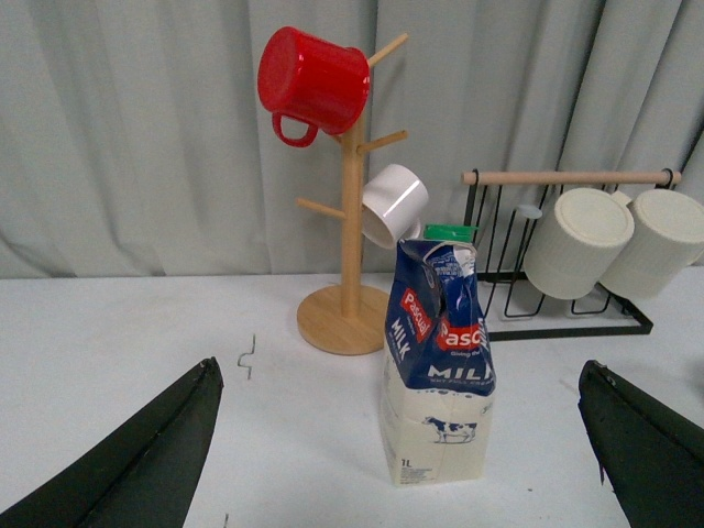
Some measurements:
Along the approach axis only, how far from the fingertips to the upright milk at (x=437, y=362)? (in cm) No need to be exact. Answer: 14 centimeters
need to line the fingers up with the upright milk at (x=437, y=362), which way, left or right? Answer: right
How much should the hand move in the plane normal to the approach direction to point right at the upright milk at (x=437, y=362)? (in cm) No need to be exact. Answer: right by 5 centimeters; down by 12 centimeters
